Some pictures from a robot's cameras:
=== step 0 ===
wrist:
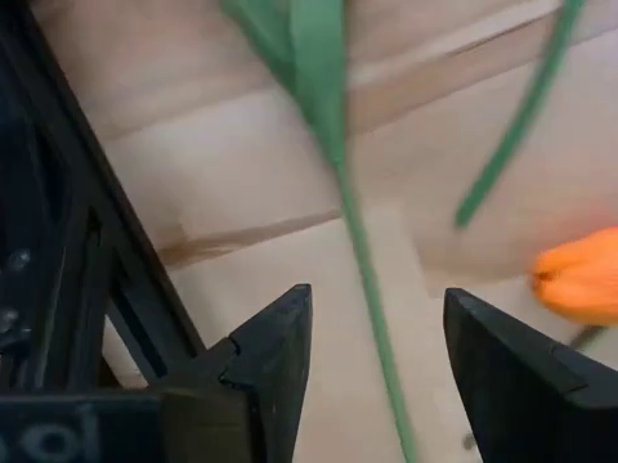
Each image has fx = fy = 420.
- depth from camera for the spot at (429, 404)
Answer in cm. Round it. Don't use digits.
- eighteen centimetres
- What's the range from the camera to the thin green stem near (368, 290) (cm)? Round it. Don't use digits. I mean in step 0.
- seventeen centimetres
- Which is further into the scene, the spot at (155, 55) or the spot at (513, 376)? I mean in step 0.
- the spot at (155, 55)
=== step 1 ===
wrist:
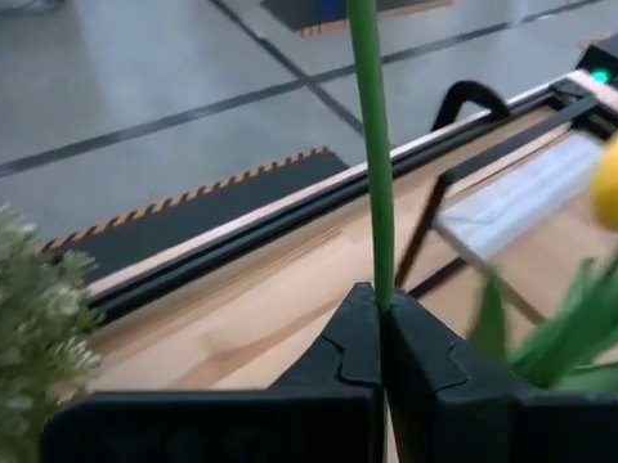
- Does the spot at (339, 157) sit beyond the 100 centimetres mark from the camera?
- yep
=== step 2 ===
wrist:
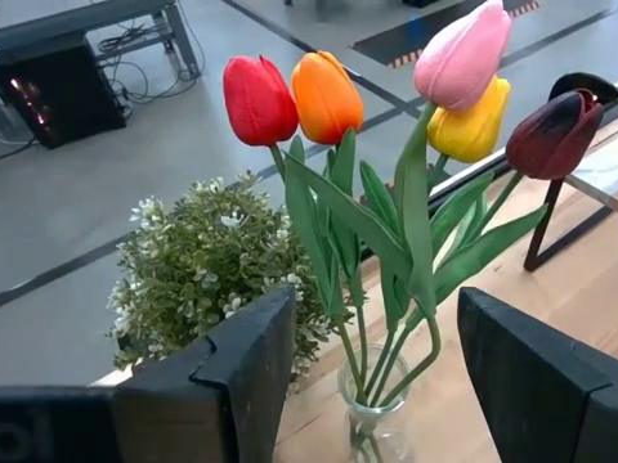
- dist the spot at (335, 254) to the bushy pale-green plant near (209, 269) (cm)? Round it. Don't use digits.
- nine centimetres
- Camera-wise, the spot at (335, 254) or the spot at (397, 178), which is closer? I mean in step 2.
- the spot at (397, 178)
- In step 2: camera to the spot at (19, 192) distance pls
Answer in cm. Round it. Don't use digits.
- two hundred twenty-four centimetres
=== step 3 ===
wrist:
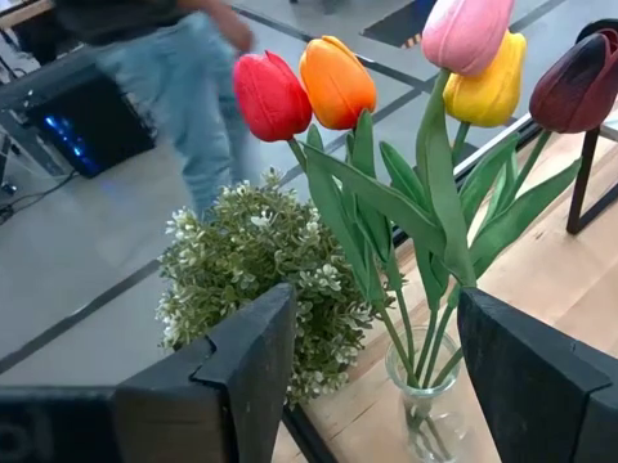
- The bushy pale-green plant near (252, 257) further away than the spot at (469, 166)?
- nope
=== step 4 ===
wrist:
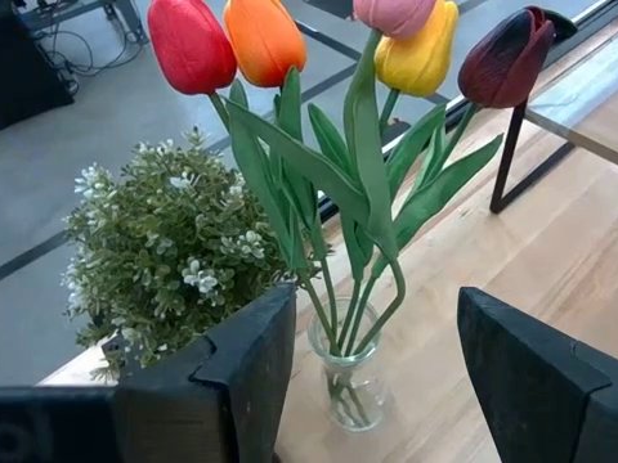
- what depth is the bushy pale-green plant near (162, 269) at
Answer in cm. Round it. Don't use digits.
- twenty-six centimetres
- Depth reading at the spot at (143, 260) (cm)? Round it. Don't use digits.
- twenty-six centimetres
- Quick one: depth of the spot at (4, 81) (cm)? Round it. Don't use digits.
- two hundred twenty-two centimetres
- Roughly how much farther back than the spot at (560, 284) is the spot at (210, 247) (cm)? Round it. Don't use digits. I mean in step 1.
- fifteen centimetres
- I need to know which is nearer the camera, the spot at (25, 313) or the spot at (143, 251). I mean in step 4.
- the spot at (143, 251)
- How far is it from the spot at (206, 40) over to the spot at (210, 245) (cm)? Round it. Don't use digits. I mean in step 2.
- three hundred forty-four centimetres
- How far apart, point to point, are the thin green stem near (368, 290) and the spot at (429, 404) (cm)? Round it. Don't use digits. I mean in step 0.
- six centimetres
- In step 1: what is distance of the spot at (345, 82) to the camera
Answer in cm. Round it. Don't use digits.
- two hundred eighteen centimetres
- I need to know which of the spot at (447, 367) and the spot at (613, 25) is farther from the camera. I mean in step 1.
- the spot at (613, 25)
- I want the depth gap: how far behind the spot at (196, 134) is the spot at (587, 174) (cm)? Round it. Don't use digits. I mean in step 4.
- nineteen centimetres
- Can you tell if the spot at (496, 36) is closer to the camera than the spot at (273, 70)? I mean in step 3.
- yep
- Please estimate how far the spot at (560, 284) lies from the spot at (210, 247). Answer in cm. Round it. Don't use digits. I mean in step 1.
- twenty-nine centimetres
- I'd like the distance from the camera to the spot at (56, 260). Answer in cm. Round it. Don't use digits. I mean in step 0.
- fourteen centimetres
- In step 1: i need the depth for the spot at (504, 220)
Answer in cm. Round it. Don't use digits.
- twenty-eight centimetres
